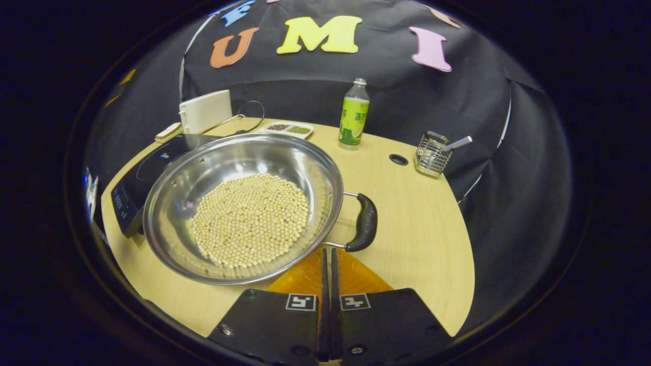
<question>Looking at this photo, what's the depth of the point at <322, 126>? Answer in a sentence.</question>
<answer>The camera is separated from the point at <322, 126> by 21.8 in.</answer>
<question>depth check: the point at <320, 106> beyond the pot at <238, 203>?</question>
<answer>Yep</answer>
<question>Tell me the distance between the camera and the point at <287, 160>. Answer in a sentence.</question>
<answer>The point at <287, 160> sits 10.1 in from the camera.</answer>
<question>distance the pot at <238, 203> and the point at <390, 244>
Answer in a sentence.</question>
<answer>distance from the pot at <238, 203> to the point at <390, 244> is roughly 9.0 in</answer>
